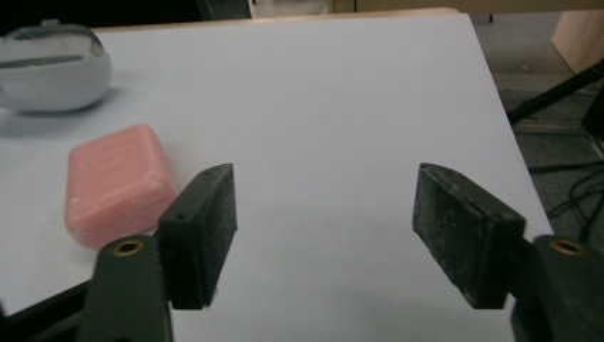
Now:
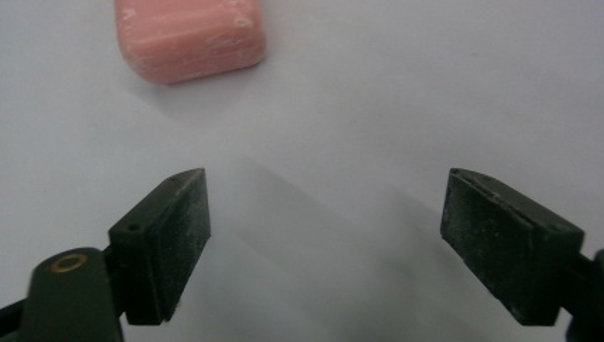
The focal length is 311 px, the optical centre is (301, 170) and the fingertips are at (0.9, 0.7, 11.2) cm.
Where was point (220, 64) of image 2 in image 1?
[145, 220]
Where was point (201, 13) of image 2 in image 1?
[126, 187]
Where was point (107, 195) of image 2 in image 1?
out of view
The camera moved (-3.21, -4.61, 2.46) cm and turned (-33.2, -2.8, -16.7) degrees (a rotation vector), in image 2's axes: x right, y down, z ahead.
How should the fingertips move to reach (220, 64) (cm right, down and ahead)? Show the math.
Match in image 1: (145, 220)
Lens distortion: small
Corrected for the turn = (145, 220) rotated by (33.2, 2.8, 16.7) degrees = (166, -18)
Disparity in y = -18 - 64 = -82 px
Pixels from centre = -18 - 170 = -188 px
Depth = (focal length * move down - pixels from centre * move ahead) / disparity = (311 * (-4.61) - (-188) * 2.46) / (-82) = (-1433.71 - (-462.48)) / (-82) = -971.23 / (-82) = 11.8 cm
Right of the camera = (x - centre x) * depth / focal length = (220 - 301) * 11.8 / 311 = -3.1 cm
Down from the camera = (y - centre y) * depth / focal length = (64 - 170) * 11.8 / 311 = -4.0 cm
From the fingertips = (right, down, depth) - fingertips = (-3.1, -4.0, 11.8) - (0.9, 0.7, 11.2) = (-4.0, -4.7, 0.6) cm
Between the fingers? no
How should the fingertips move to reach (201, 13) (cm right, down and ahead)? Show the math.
Match in image 1: (126, 187)
Lens distortion: small
Corrected for the turn = (126, 187) rotated by (33.2, 2.8, 16.7) degrees = (144, -69)
Disparity in y = -69 - 13 = -82 px
Pixels from centre = -69 - 170 = -239 px
Depth = (focal length * move down - pixels from centre * move ahead) / disparity = (311 * (-4.61) - (-239) * 2.46) / (-82) = (-1433.71 - (-587.94)) / (-82) = -845.77 / (-82) = 10.3 cm
Right of the camera = (x - centre x) * depth / focal length = (201 - 301) * 10.3 / 311 = -3.3 cm
Down from the camera = (y - centre y) * depth / focal length = (13 - 170) * 10.3 / 311 = -5.2 cm
From the fingertips = (right, down, depth) - fingertips = (-3.3, -5.2, 10.3) - (0.9, 0.7, 11.2) = (-4.2, -5.9, -0.9) cm
Between the fingers? no
